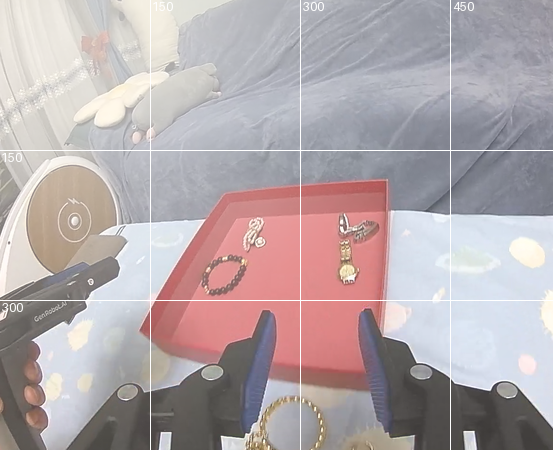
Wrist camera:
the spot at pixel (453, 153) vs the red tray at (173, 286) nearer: The red tray at (173, 286)
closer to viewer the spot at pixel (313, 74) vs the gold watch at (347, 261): The gold watch at (347, 261)
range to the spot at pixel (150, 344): 31.9 cm
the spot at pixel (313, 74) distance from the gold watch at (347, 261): 91.1 cm
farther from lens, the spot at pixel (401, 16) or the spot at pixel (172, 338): The spot at pixel (401, 16)
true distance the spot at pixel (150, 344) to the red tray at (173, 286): 8.2 cm
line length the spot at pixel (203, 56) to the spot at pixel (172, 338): 145.3 cm
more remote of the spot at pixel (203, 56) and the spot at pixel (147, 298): The spot at pixel (203, 56)
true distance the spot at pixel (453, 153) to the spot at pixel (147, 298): 72.8 cm
